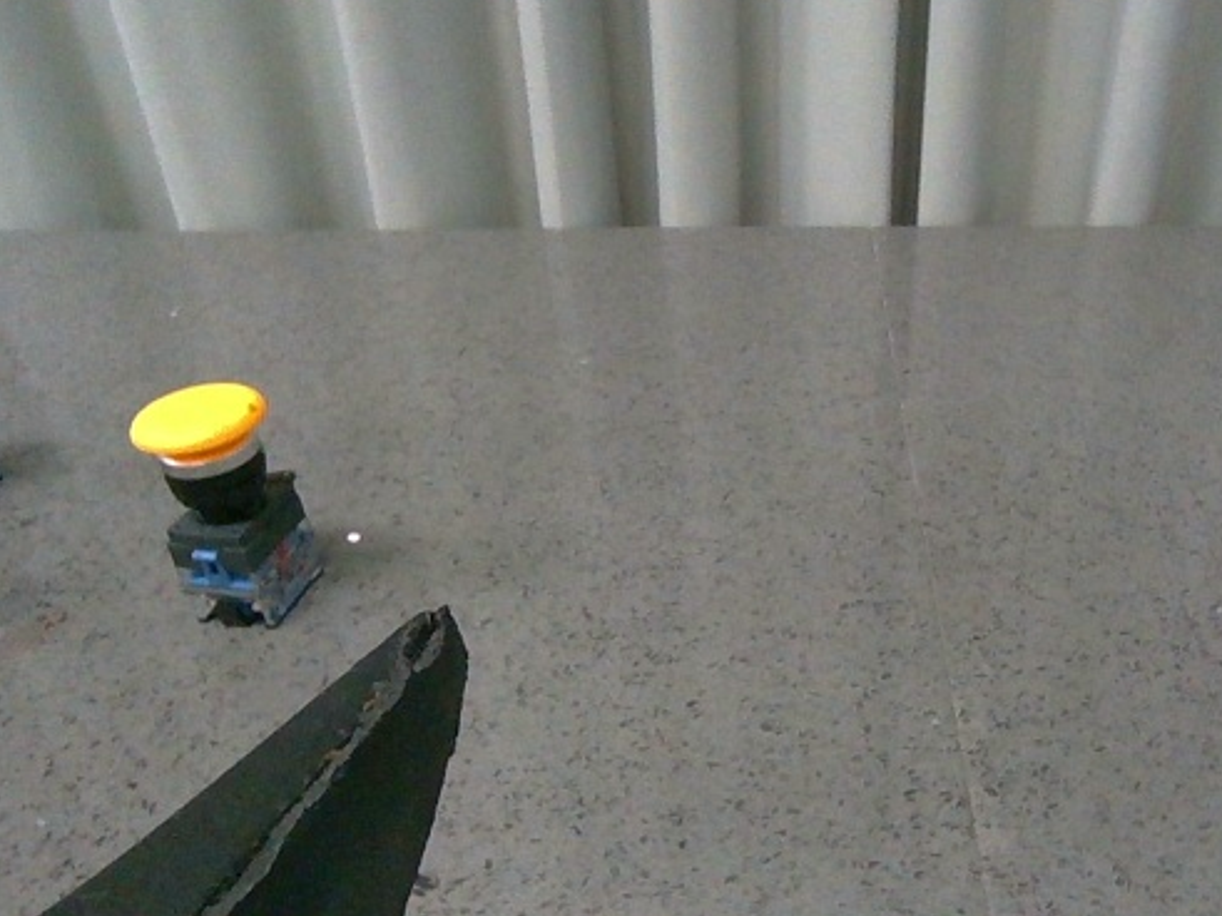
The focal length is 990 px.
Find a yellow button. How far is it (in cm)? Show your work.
Pixel: (200, 424)
Edge pixels: (133, 423), (260, 423)
Apparent size = 260 - 133 = 127 px
Physical size ~ 3.8 cm
Depth = focal length * physical size / apparent size = 990 * 3.8 / 127 = 29.6 cm
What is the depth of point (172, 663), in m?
0.318
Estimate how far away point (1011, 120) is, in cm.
66.5
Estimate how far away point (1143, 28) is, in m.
0.614
